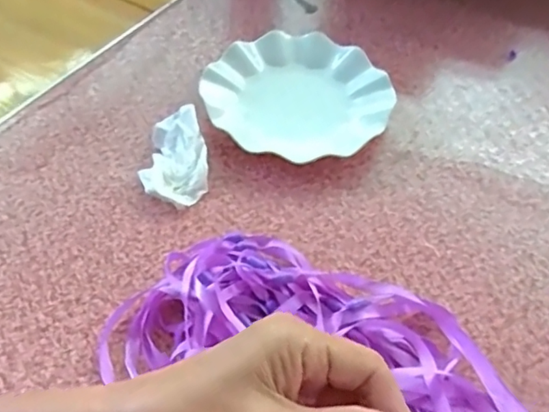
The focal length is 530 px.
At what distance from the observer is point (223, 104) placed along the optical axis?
52.0 centimetres

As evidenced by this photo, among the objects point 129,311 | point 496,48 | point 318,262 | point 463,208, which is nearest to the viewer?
point 129,311

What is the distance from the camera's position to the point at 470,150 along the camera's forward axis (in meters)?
0.523

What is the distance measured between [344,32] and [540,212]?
12.01 inches

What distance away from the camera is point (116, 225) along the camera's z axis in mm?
449

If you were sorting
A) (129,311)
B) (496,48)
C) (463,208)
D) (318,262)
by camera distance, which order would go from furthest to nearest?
1. (496,48)
2. (463,208)
3. (318,262)
4. (129,311)

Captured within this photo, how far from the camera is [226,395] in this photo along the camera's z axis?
215mm

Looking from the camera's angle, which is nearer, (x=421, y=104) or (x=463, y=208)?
(x=463, y=208)

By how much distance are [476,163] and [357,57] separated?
16.6cm

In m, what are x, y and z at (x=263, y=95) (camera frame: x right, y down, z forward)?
(-0.011, -0.113, 0.542)

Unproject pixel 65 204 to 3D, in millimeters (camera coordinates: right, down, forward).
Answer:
(-182, -1, 459)

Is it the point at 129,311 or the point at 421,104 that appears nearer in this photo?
the point at 129,311

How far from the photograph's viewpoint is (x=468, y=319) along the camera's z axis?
0.414 meters

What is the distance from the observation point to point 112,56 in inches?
22.62

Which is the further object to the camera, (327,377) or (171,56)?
(171,56)

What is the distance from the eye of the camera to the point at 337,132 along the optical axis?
0.502 m

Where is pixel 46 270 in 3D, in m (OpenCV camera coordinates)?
(-0.181, 0.051, 0.419)

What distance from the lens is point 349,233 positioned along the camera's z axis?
1.496ft

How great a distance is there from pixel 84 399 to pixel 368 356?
0.415ft

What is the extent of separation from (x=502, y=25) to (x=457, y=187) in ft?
0.910

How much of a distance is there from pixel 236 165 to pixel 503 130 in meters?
0.276

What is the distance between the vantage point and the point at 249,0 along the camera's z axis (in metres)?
0.663

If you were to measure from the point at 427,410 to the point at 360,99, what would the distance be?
305mm
